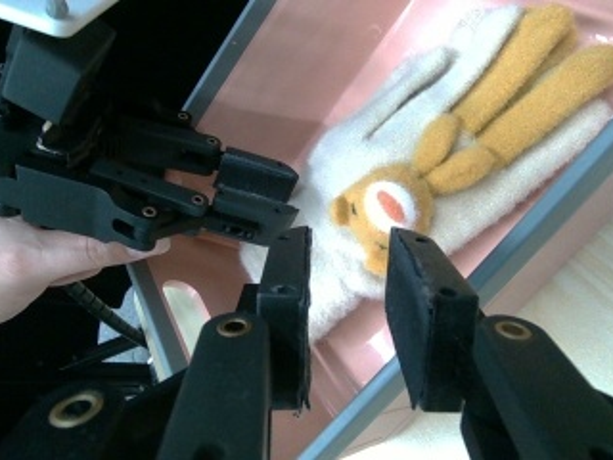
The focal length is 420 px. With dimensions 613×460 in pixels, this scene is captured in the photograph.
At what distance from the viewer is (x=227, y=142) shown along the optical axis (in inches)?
10.49

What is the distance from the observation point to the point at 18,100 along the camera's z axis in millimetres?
151

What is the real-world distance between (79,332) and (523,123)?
1377 millimetres

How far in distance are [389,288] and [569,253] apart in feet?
0.349

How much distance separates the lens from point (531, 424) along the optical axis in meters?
0.049

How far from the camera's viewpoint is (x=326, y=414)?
21.9 cm

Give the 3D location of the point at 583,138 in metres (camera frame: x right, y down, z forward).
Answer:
(0.116, -0.038, 0.173)

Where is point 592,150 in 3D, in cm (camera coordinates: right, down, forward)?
(7.1, -2.0, 10.3)

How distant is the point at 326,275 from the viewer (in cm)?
21.3

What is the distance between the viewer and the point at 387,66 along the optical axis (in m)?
0.266

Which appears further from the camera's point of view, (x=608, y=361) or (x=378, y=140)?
(x=378, y=140)

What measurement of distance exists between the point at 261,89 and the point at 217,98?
0.028 metres

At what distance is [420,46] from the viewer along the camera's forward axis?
0.252 m

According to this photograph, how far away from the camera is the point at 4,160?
153 millimetres

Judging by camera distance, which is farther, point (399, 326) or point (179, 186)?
point (179, 186)

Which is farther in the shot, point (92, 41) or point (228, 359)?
point (92, 41)

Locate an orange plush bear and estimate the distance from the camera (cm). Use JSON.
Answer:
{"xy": [387, 206], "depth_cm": 17.6}
